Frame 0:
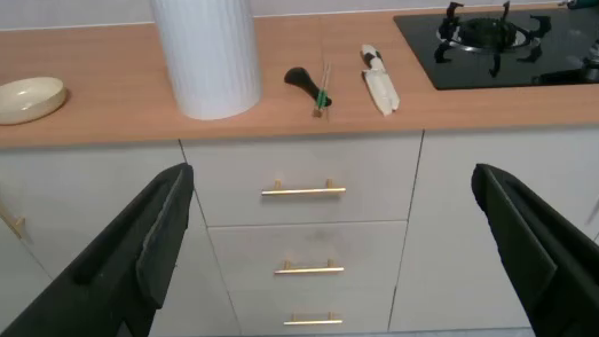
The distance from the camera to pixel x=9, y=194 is 26.5 inches.
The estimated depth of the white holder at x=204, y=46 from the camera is 20.0 inches.
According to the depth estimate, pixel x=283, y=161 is 23.9 inches from the camera.
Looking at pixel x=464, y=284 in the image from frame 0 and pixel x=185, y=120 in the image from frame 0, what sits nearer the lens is pixel x=185, y=120 in the image from frame 0.
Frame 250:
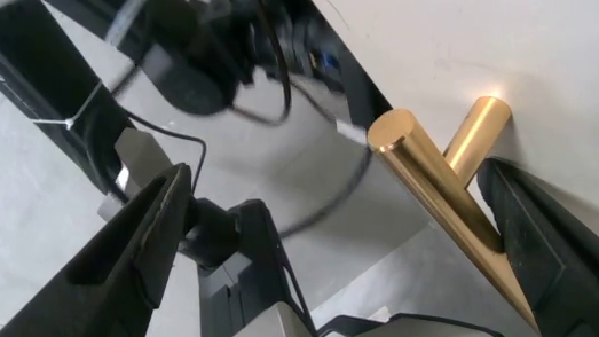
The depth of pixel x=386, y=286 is 36.2 inches.
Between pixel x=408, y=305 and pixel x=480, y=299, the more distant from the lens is pixel x=408, y=305.
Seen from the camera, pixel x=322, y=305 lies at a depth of 41.7 inches.
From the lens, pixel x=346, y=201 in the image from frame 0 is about 26.1 inches away.
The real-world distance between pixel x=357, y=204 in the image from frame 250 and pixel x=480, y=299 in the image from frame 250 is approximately 12.6 inches.
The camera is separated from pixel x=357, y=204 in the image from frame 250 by 33.5 inches.
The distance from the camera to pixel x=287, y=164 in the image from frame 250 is 30.7 inches.
